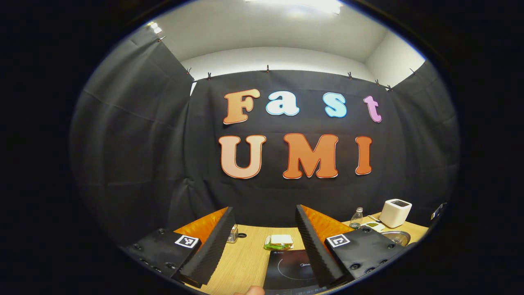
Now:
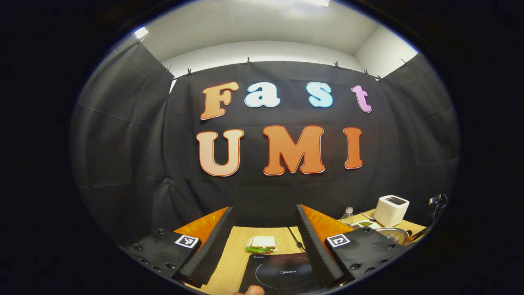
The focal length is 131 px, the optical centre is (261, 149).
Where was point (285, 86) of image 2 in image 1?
[304, 95]
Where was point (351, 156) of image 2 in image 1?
[361, 163]
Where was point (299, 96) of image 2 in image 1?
[316, 105]
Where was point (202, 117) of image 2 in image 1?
[225, 121]
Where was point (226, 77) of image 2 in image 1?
[247, 84]
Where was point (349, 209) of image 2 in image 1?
[360, 209]
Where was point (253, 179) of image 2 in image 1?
[272, 182]
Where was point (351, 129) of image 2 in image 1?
[362, 138]
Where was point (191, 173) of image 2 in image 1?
[211, 175]
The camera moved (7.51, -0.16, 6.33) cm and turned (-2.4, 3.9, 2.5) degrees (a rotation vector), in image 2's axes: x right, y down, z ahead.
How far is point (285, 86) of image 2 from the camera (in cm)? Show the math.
Match in image 1: (304, 95)
Lens distortion: too large to triangulate
Depth ~ 88.0 cm
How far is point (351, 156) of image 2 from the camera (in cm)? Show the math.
Match in image 1: (361, 163)
Lens distortion: too large to triangulate
Depth ~ 73.3 cm
